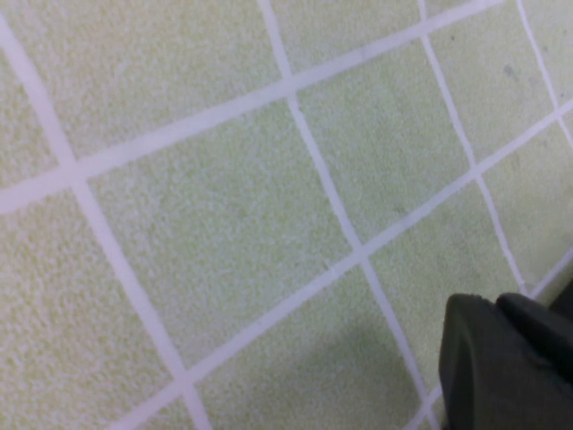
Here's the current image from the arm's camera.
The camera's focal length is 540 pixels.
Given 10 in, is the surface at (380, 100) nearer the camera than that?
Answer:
yes
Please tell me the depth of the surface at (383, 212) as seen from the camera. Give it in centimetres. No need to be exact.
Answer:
13 cm
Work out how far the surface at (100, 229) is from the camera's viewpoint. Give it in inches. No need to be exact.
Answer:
4 in
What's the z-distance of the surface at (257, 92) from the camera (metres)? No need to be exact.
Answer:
0.11 m
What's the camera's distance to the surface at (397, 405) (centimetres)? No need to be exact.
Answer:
12 cm
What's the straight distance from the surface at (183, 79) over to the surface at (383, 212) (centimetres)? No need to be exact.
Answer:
5 cm
